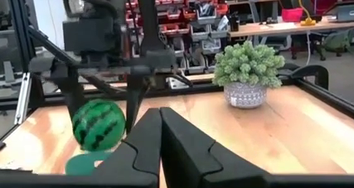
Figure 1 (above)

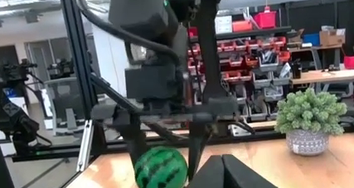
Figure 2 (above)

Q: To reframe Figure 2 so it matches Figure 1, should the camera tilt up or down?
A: down
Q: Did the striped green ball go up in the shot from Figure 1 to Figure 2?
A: no
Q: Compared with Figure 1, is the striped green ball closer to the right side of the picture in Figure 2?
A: yes
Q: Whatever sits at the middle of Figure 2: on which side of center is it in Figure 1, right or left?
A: left
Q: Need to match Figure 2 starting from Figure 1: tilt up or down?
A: up
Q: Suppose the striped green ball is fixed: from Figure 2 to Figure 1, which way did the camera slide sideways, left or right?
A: right
